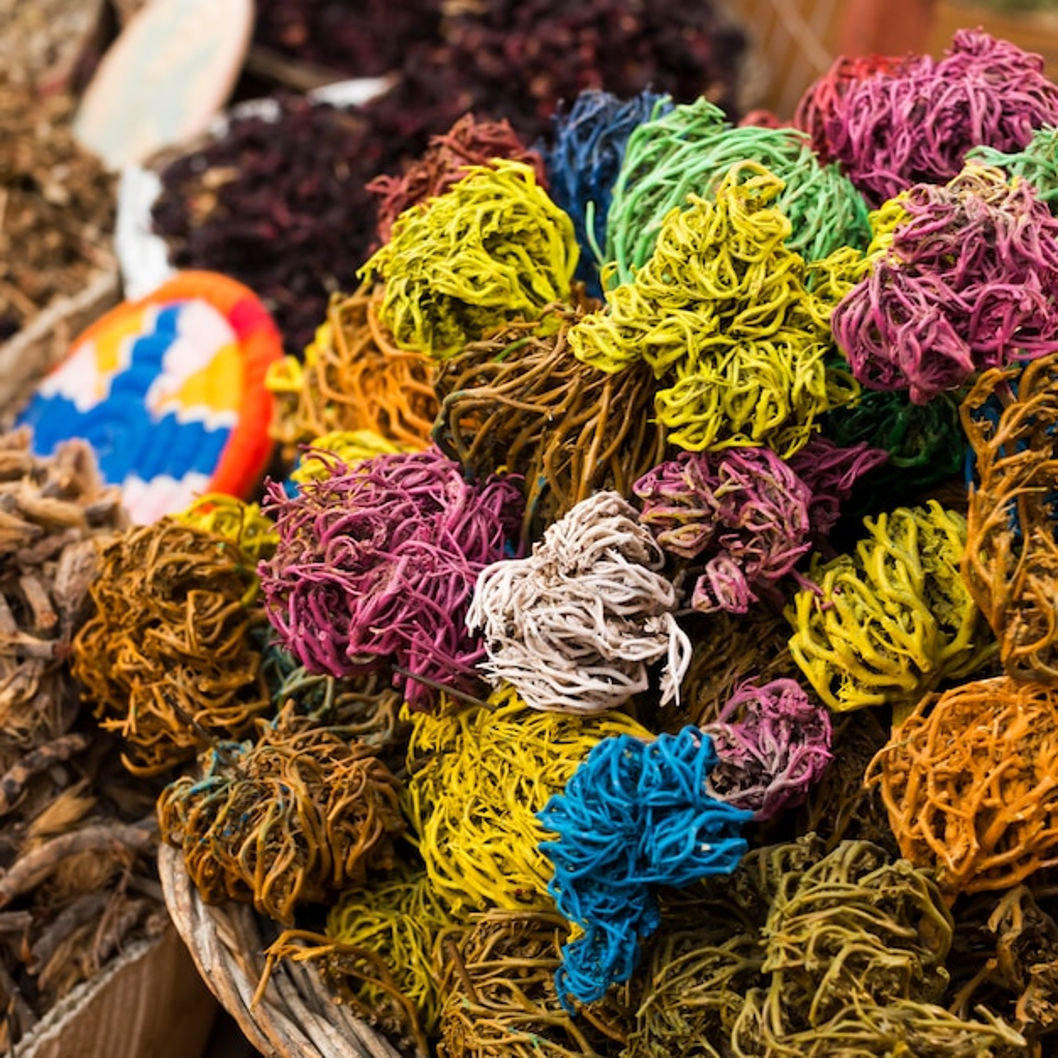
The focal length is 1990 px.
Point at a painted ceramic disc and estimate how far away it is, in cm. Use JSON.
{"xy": [169, 394], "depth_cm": 70.3}
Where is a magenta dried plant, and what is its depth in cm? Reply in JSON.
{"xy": [386, 567], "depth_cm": 51.6}
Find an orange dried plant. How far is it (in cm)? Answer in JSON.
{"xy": [171, 644], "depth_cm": 56.6}
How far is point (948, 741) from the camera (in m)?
0.48
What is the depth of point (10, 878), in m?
0.59
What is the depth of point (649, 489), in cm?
50.2
